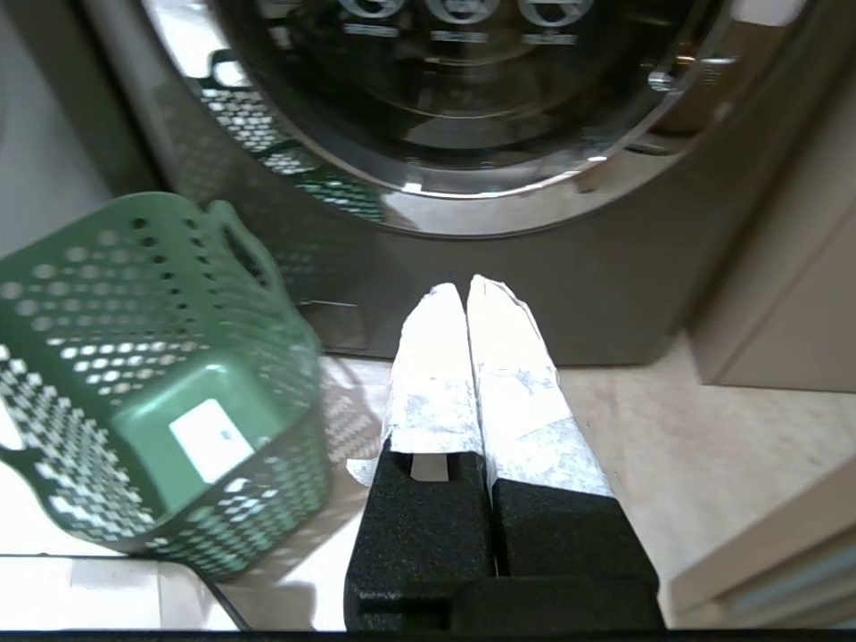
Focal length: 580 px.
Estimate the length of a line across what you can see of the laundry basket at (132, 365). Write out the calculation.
Physical span ≈ 44.6 cm
Endpoints: (61, 229), (242, 572)
Span in the image = sqrt((242 - 61)^2 + (572 - 229)^2) = 388 px
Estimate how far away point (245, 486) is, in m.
0.534
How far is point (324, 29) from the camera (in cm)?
48.6
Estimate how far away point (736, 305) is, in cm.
76.3
